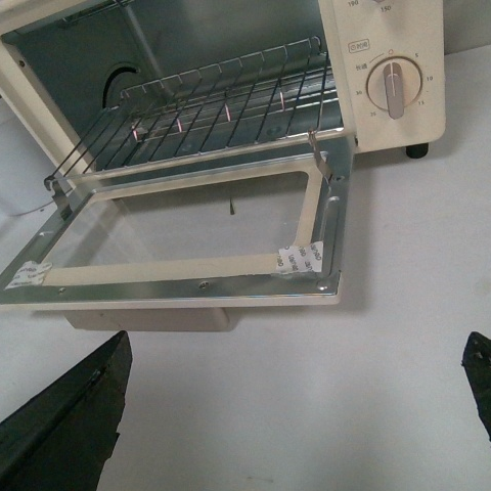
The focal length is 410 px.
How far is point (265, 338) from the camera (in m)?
0.26
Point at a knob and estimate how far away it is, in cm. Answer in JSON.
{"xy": [393, 84], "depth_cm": 26.7}
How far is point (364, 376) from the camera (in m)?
0.22
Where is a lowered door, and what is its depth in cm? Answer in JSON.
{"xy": [174, 281], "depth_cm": 26.4}
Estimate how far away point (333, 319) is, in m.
0.26
